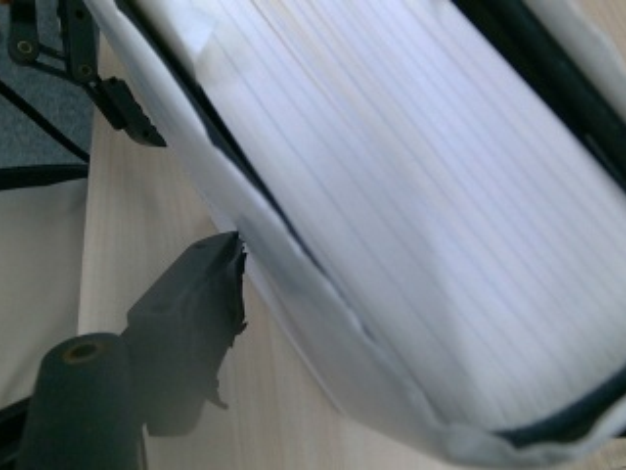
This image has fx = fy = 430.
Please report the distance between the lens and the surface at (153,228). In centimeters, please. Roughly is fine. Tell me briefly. The distance between the lens and the surface at (153,228) is 27 cm.
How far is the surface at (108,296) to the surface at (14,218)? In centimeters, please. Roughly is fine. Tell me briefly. Measured in 3D, the distance from the surface at (108,296) to the surface at (14,218) is 19 cm.
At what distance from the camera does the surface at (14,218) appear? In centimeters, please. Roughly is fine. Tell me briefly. Looking through the camera, the surface at (14,218) is about 38 cm away.
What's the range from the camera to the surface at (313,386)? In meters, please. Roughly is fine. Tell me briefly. Along the camera's viewing axis, the surface at (313,386) is 0.23 m out.
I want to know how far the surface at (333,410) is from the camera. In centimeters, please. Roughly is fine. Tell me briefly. The depth of the surface at (333,410) is 23 cm.
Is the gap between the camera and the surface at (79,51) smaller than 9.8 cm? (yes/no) no
